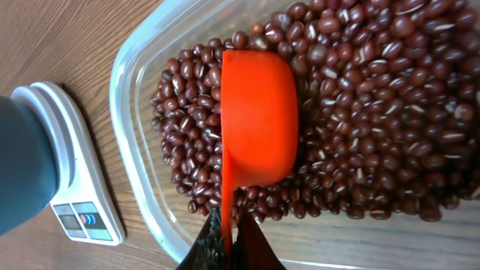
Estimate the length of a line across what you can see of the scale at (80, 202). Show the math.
Physical size ≈ 21.3 cm
Edge pixels: (38, 83), (97, 243)
Apparent size = sqrt((97 - 38)^2 + (243 - 83)^2) = 171 px
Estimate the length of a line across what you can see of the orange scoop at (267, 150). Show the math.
Physical size ≈ 2.9 cm
Edge pixels: (223, 150), (295, 150)
Apparent size = 295 - 223 = 72 px
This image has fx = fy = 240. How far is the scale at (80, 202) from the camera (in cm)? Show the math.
Depth = focal length * physical size / apparent size = 240 * 21.3 / 171 = 29.9 cm
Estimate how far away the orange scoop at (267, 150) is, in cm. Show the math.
Depth = focal length * physical size / apparent size = 240 * 2.9 / 72 = 9.7 cm
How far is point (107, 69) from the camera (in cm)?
24.8
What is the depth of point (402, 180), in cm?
9.2
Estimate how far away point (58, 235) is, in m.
0.443
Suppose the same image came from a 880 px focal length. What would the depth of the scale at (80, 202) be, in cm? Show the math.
Depth = focal length * physical size / apparent size = 880 * 21.3 / 171 = 109.6 cm
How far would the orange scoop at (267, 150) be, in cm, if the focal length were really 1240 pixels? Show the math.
Depth = focal length * physical size / apparent size = 1240 * 2.9 / 72 = 49.9 cm
